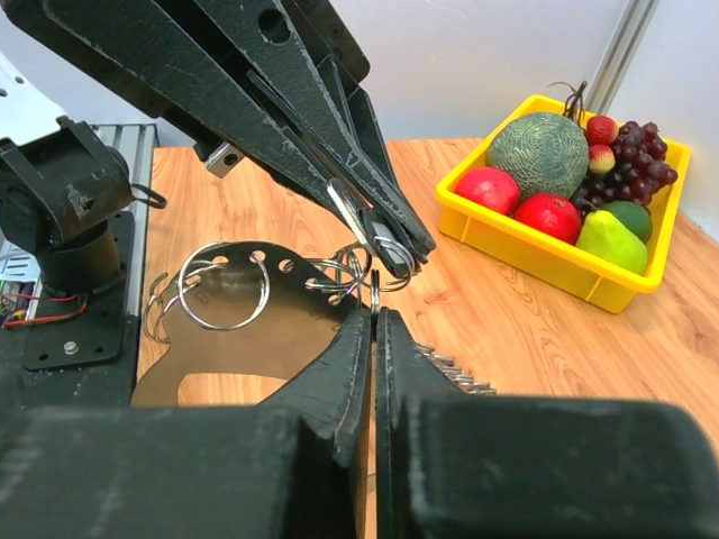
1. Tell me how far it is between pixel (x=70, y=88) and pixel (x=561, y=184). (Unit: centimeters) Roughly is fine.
63 centimeters
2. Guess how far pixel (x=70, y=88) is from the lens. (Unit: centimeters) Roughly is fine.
63 centimeters
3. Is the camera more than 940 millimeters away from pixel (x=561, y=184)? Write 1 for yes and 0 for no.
0
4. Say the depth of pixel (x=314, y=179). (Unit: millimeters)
147 millimeters
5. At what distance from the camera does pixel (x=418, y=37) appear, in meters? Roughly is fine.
0.68 meters
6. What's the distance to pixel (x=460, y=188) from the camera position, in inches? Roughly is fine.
22 inches
